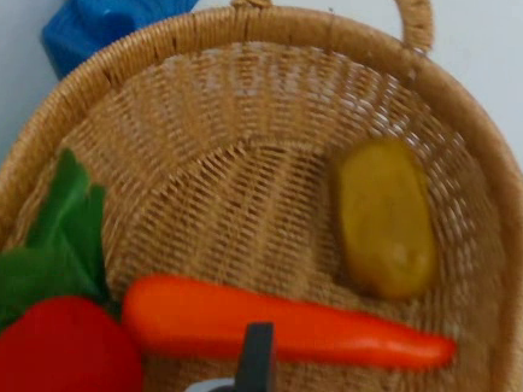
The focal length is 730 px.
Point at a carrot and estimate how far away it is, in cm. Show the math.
Location: (291, 326)
Edge pixels: (122, 306), (440, 367)
Size in pixels = sqrt((440 - 122)^2 + (367 - 306)^2) = 324 px
Actual size ≈ 16.8 cm
Distance = focal length * actual size / size in pixels = 730 * 16.8 / 324 = 37.9 cm
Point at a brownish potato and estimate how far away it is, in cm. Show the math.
Location: (385, 218)
Edge pixels: (372, 139), (397, 301)
Size in pixels = sqrt((397 - 372)^2 + (301 - 139)^2) = 164 px
Actual size ≈ 9.1 cm
Distance = focal length * actual size / size in pixels = 730 * 9.1 / 164 = 40.5 cm
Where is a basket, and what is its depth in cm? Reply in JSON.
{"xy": [230, 101], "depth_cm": 44.2}
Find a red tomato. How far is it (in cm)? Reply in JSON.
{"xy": [45, 384], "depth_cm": 32.8}
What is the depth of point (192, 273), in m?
0.415
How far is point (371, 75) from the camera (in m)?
0.419
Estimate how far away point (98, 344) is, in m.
0.345
